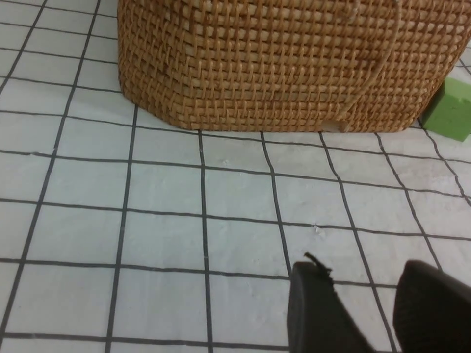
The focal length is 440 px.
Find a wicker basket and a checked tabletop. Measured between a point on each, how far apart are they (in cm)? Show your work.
Wicker basket: pixel (284, 63), depth ≈ 30.6 cm
Checked tabletop: pixel (78, 231), depth ≈ 25.3 cm
Gap across the image ≈ 16.9 cm
Depth gap = 30.6 - 25.3 = 5.3 cm
Distance = √(gap across the image² + depth gap²) = √(16.9² + 5.3²) = 17.7 cm
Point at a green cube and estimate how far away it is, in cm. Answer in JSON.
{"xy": [454, 107], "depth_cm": 36.3}
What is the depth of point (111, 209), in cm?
26.8
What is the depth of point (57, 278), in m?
0.230
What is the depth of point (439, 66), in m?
0.332
